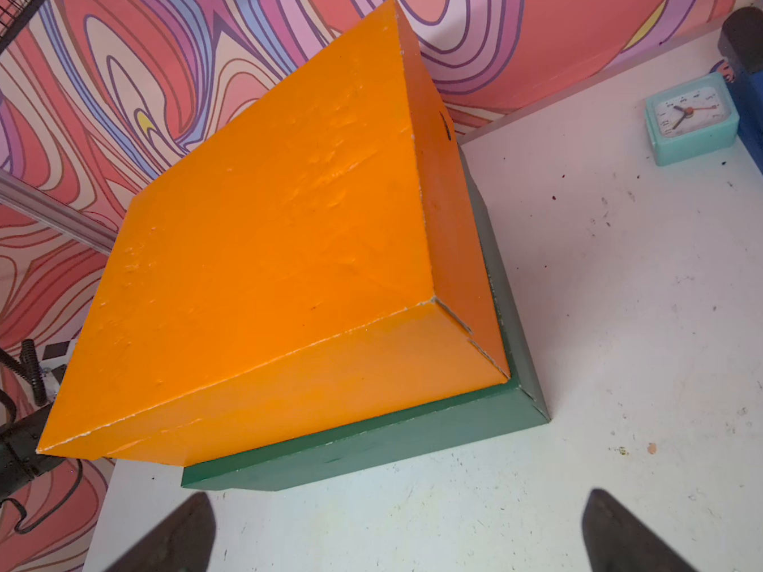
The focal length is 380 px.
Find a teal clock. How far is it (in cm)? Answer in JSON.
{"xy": [693, 117], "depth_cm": 35.7}
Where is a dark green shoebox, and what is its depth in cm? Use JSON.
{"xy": [489, 412], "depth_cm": 28.2}
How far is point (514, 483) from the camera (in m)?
0.329
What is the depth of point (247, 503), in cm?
46.5
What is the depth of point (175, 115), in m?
0.560
